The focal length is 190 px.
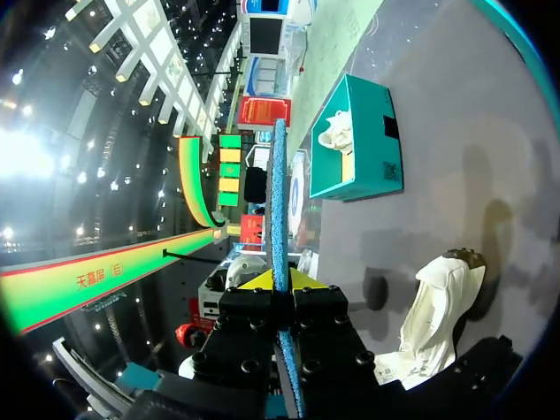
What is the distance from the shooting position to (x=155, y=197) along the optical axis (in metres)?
6.224

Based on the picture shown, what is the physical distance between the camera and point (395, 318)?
0.329 meters

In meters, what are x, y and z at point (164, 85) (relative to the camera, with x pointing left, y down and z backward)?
(4.427, -4.641, -4.897)

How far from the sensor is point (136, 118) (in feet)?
14.710

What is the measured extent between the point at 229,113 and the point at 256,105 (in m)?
1.794

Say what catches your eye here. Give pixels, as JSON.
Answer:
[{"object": "sneaker", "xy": [433, 308]}]

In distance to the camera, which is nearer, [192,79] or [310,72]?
[310,72]

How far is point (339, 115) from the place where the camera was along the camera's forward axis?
50.9cm

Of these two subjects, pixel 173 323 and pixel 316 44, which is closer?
pixel 316 44

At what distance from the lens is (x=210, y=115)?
25.102 feet

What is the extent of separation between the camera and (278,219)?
105 millimetres

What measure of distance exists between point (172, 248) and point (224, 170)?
13.605ft

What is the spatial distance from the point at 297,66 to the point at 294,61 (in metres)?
0.260

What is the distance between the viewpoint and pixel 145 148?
5.300 metres

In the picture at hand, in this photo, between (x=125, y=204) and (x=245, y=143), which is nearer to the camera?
(x=125, y=204)

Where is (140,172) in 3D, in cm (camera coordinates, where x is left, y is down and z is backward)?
(504.8, -127.4, -529.5)

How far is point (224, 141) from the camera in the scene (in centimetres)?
782.1

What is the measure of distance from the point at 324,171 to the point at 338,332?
2.316 feet
